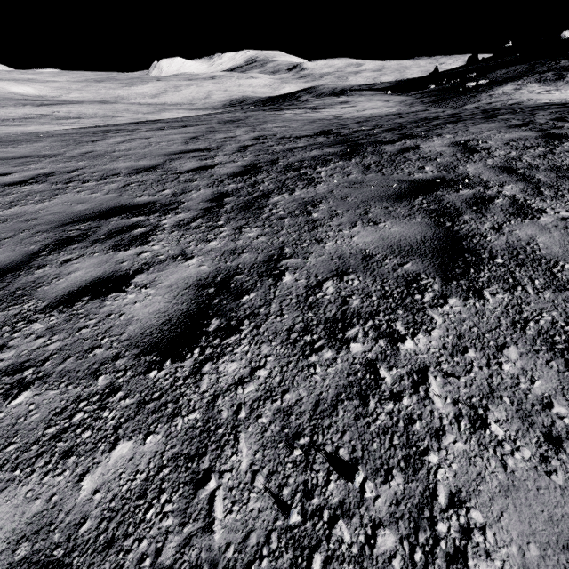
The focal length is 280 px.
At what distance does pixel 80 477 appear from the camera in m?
1.21

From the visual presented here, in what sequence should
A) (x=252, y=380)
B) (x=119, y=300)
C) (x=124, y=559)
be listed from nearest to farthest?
(x=124, y=559) → (x=252, y=380) → (x=119, y=300)

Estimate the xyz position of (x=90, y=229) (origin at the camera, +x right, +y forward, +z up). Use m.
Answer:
(-2.31, 3.38, 0.65)

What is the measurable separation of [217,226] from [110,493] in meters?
2.65

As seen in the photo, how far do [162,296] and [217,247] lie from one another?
0.84 m

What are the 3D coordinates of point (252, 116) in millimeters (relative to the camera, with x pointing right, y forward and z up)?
(-1726, 15555, 9211)

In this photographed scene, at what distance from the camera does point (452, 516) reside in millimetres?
1025

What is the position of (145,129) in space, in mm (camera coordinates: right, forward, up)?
(-5521, 11289, 6156)

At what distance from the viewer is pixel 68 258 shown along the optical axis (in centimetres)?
282

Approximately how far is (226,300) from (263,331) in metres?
0.48

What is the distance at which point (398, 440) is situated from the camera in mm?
1245

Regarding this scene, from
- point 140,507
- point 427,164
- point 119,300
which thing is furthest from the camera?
point 427,164

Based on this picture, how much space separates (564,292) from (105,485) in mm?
2849

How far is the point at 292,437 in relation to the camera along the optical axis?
50.8 inches

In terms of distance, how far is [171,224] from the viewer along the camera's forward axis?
3.42 m

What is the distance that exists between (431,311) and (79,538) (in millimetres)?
2054

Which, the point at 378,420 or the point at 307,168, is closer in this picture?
the point at 378,420

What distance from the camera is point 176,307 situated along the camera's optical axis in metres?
2.12

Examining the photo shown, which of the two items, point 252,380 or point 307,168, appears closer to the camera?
point 252,380

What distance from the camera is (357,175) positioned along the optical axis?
4.48 metres

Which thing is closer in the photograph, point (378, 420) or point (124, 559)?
point (124, 559)

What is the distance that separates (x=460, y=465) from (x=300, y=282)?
1459mm

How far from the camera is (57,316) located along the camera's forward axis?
6.82 ft
